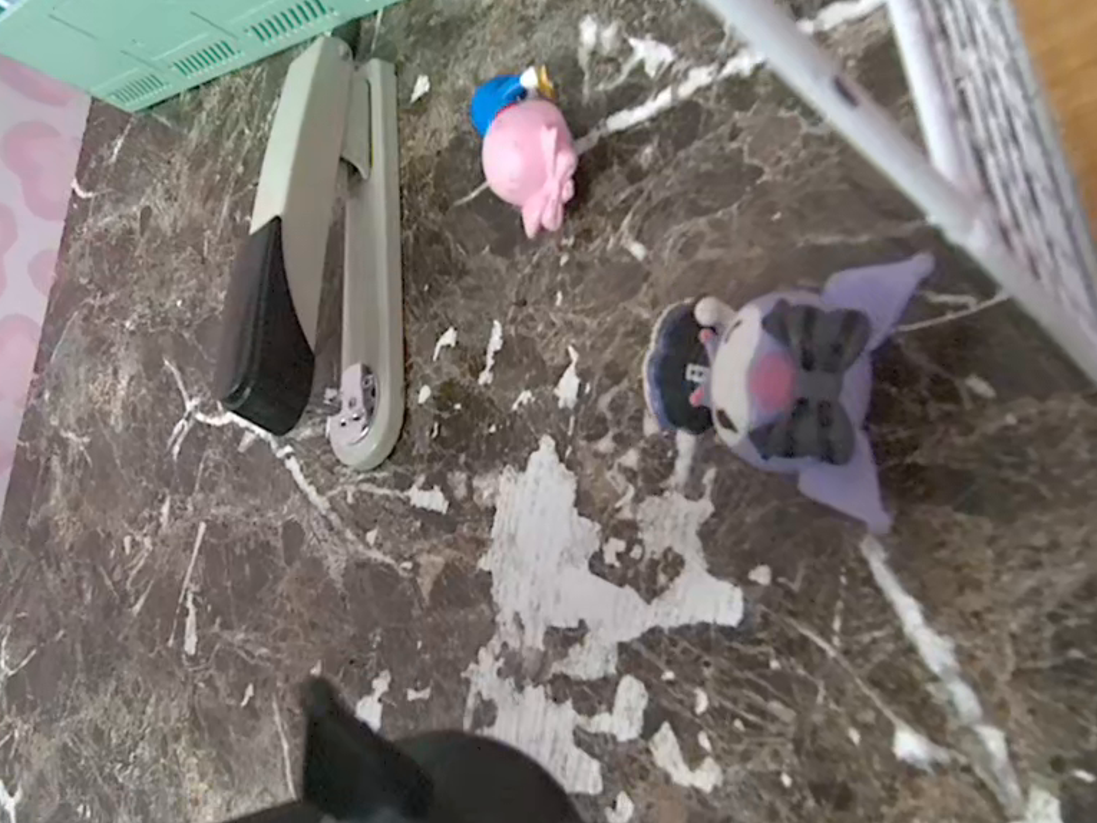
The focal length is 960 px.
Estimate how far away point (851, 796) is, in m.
0.209
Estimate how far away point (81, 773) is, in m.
0.484
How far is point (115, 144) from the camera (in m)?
0.588
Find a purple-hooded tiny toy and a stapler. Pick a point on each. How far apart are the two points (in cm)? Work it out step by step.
Purple-hooded tiny toy: at (760, 377), depth ≈ 20.3 cm
Stapler: at (330, 134), depth ≈ 35.4 cm
Offset in the image plane ≈ 14.9 cm
Depth offset = 35.4 − 20.3 = 15.1 cm
Total distance = √(offset in the image plane² + depth offset²) = √(14.9² + 15.1²) = 21.2 cm
